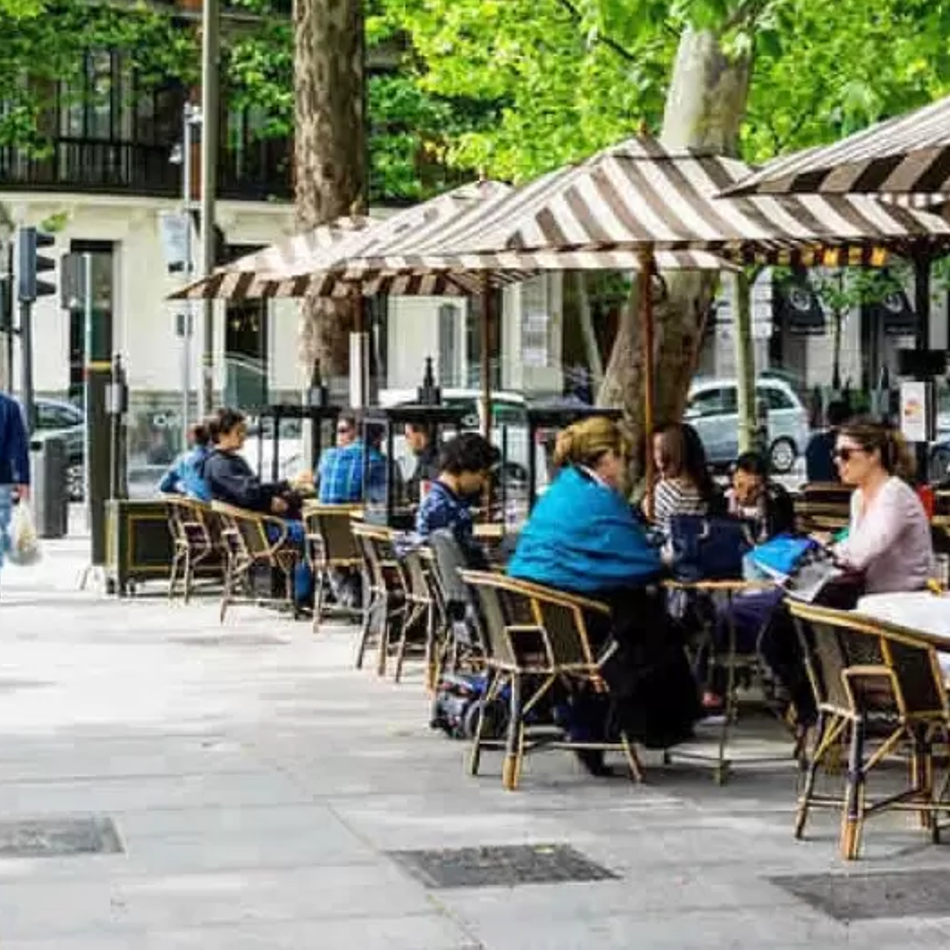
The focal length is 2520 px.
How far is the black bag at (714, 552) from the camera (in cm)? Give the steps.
Edge pixels: (670, 544), (749, 545)
Physical span ~ 35.0 cm
Apparent span = sqrt((749 - 670)**2 + (545 - 544)**2) = 79 px
Distance = focal length * physical span / apparent span = 2520 * 35.0 / 79 = 1116.5 cm
